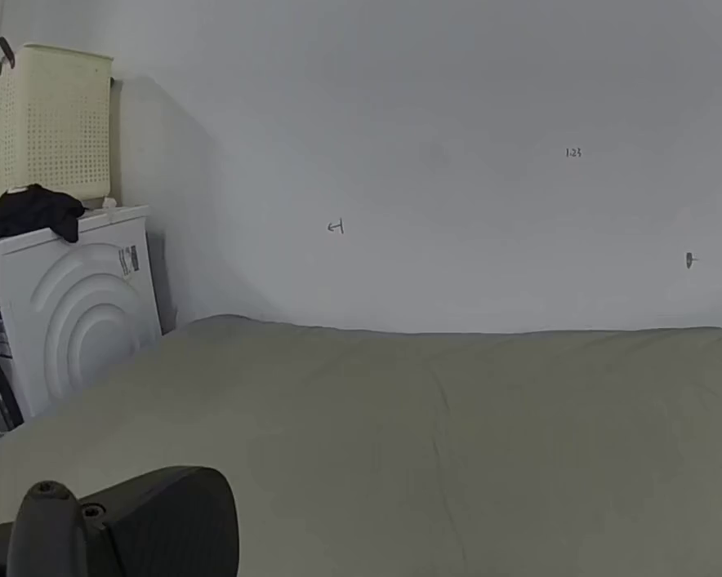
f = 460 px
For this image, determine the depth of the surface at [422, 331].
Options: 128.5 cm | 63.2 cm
128.5 cm
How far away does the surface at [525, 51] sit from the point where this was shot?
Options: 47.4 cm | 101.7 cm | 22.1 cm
101.7 cm
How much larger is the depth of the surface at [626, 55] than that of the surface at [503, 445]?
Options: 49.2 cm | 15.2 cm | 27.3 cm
27.3 cm
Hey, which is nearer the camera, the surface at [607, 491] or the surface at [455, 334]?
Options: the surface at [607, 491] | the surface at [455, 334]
the surface at [607, 491]
